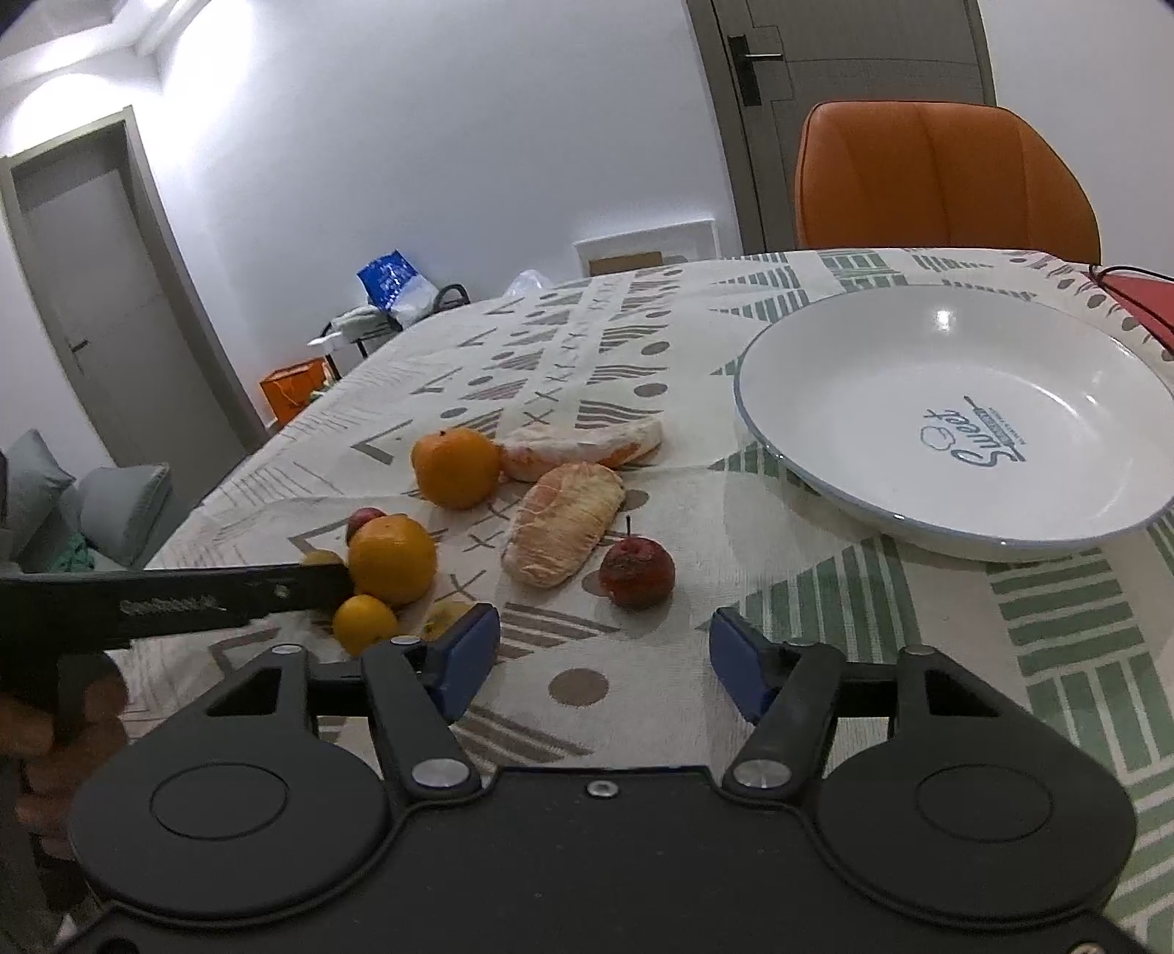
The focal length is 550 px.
When the small yellow fruit @ (365, 621) is spotted before the small red fruit @ (637, 574) during a straight side-to-side glance across the photo, toward which side, right or left, is the glance moving?
Right
In a frame centered on the small red fruit @ (637, 574) with image x pointing right, is the x coordinate of the small yellow fruit @ (365, 621) negative or positive?
Negative
Is a rightward sweep from the image centre the one that risks meeting the white plate @ (980, 425)?
Yes
